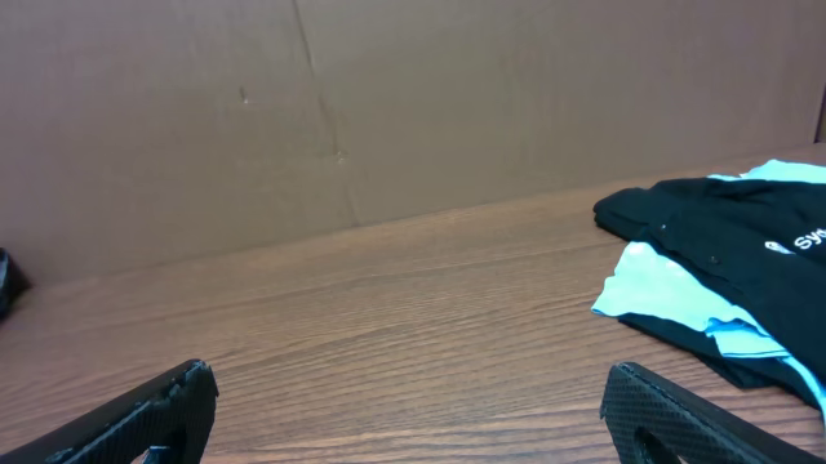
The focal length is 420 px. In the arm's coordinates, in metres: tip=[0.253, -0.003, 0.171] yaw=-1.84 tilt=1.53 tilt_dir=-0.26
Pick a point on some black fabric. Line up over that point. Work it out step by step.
Black fabric: at (738, 230)
Spot straight below the gripper: below the picture
Offset right in the picture ≈ 0.280 m
Offset up in the picture ≈ 0.281 m
Picture right, in the arm's axes = (cos(yaw), sin(yaw)) = (cos(-1.84), sin(-1.84)) = (-0.266, -0.964)
Picture up, in the arm's axes = (-sin(yaw), cos(yaw)) = (0.964, -0.266)
Move = offset right * picture right + offset up * picture up = 0.280 * (-0.266, -0.964) + 0.281 * (0.964, -0.266) = (0.196, -0.345) m
Goal = tip + move = (0.253, -0.003) + (0.196, -0.345) = (0.449, -0.348) m
Distance to move = sqrt(0.196^2 + (-0.345)^2) = 0.397 m
Lined up to begin with (within 0.02 m)? 0.397 >= 0.02, so no
